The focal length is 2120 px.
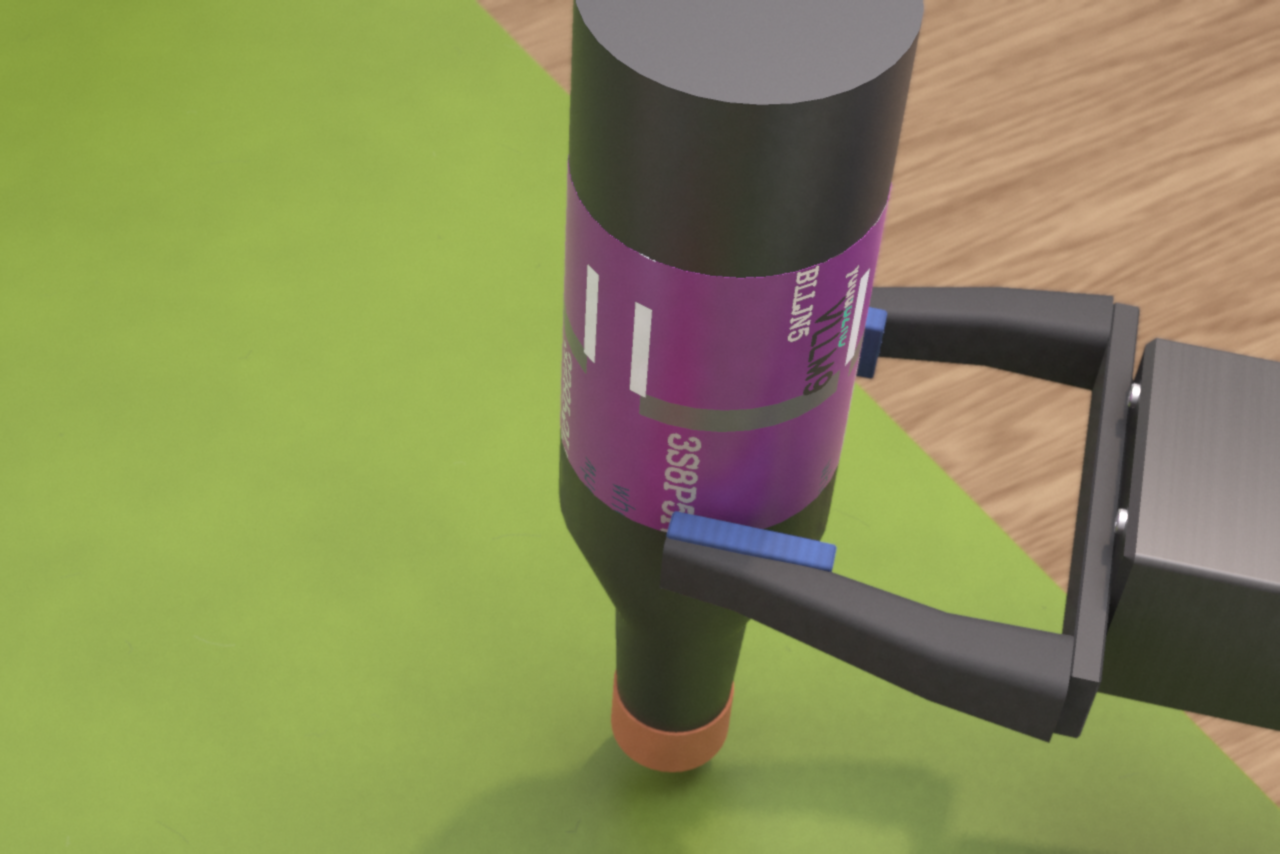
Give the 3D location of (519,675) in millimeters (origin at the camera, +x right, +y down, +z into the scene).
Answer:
(-32, 67, 568)

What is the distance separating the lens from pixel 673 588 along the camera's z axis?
1.401ft

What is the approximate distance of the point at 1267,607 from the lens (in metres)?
0.404

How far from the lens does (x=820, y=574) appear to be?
416 millimetres

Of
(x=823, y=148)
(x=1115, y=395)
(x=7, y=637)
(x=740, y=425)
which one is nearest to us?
(x=823, y=148)

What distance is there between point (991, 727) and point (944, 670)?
15.5 cm

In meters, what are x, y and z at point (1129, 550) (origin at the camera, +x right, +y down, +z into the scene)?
(0.094, 0.024, 0.405)

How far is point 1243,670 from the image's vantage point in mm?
420

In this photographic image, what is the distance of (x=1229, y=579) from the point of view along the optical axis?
1.317 ft

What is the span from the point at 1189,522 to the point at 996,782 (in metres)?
0.151

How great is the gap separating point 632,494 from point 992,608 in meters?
0.189

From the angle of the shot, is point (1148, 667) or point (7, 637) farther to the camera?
point (7, 637)

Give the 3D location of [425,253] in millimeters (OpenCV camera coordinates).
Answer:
(-71, -57, 697)

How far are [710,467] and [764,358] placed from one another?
0.105ft

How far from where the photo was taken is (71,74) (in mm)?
774

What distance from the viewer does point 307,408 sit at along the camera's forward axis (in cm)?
64.4

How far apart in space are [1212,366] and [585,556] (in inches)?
5.41

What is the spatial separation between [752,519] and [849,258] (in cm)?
6.9

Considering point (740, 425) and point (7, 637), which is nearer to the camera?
point (740, 425)

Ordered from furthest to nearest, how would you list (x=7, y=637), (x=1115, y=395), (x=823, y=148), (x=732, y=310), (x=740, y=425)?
(x=7, y=637)
(x=1115, y=395)
(x=740, y=425)
(x=732, y=310)
(x=823, y=148)

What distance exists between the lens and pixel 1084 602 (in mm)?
412

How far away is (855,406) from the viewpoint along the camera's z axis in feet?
2.105

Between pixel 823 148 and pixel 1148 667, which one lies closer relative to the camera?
pixel 823 148
